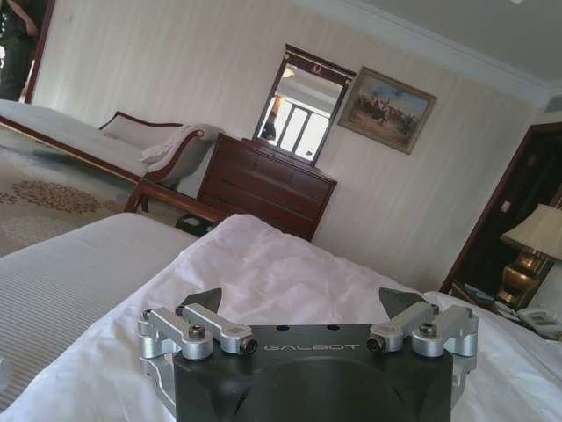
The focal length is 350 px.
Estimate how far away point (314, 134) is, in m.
3.453
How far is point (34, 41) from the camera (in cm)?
346.7
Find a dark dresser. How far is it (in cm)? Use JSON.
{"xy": [252, 179], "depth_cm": 313.6}
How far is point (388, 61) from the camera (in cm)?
331.2
